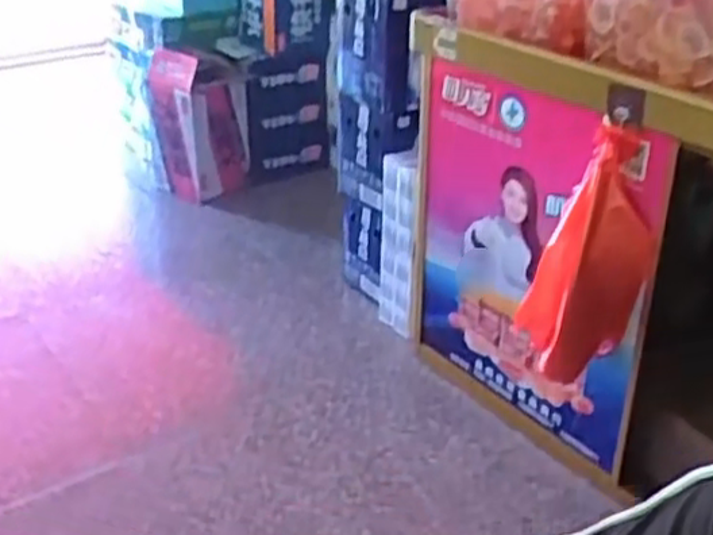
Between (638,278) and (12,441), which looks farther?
(12,441)

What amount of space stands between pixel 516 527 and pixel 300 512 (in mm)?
382

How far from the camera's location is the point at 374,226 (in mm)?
2224

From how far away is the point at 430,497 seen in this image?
1615mm

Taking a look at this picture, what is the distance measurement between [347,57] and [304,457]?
91.6 cm

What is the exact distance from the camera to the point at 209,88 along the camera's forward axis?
114.16 inches

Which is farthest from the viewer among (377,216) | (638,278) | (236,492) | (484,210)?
(377,216)

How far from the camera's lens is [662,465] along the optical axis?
68.54 inches

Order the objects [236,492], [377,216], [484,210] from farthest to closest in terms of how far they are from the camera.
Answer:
[377,216]
[484,210]
[236,492]

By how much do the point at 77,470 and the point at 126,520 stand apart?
0.627 feet

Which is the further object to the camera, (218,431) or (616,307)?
(218,431)

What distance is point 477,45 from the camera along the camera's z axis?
1.64 m

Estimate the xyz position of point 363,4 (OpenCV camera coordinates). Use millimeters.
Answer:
(17, -580, 1967)

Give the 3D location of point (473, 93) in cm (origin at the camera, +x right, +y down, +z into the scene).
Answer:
(22.8, -33.9, 173.1)

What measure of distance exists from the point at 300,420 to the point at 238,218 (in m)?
1.18

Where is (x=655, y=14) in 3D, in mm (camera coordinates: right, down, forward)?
(476, -403, 1397)

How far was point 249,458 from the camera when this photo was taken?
170.9 centimetres

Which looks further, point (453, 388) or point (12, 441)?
point (453, 388)

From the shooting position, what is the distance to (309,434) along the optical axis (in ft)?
5.73

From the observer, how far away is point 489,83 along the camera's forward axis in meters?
1.67

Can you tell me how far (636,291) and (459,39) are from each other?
576 millimetres

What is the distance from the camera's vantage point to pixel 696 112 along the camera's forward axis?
1.28m

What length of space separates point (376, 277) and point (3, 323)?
3.012 ft
